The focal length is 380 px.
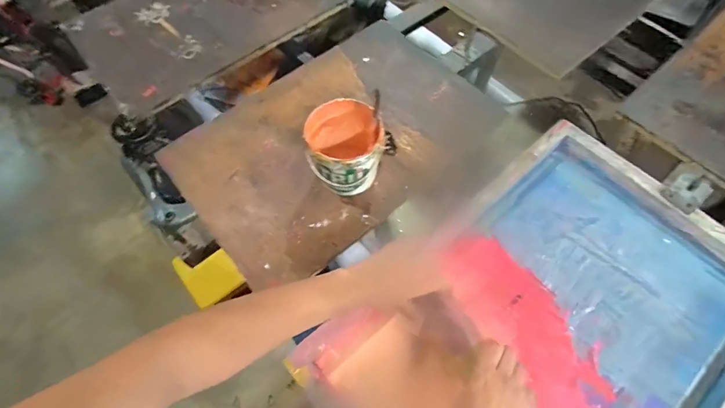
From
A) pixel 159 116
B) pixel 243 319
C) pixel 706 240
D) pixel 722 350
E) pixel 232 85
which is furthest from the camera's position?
pixel 232 85

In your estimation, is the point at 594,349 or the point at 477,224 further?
the point at 477,224

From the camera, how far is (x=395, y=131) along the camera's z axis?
30.27 inches

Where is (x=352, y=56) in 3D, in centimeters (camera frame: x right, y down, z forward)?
(-2.2, -34.5, 89.2)

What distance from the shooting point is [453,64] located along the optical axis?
0.891m

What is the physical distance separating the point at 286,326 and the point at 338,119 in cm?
38.0

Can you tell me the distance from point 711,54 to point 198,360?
1159mm

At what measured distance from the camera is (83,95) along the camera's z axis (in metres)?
0.875

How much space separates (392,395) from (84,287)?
184.0cm

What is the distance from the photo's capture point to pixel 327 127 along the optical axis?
668 mm

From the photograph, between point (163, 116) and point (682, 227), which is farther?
point (163, 116)

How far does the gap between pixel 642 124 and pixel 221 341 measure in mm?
882

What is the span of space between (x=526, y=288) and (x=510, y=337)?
82 millimetres

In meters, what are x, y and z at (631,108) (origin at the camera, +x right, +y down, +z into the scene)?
(0.568, -0.203, 0.806)

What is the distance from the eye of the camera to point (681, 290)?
0.603 metres

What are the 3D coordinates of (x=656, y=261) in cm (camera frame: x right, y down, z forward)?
(48.2, 9.4, 62.4)

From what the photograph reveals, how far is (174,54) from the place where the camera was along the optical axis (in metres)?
0.884

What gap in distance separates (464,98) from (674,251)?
48.7 centimetres

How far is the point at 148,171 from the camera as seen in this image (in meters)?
1.662

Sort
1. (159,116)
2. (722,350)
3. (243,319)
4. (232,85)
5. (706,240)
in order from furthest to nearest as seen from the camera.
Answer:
(232,85) → (159,116) → (706,240) → (722,350) → (243,319)

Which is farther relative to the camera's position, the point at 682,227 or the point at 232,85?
the point at 232,85

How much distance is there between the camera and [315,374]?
52.8 centimetres

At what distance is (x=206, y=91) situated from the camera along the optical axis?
5.643 ft
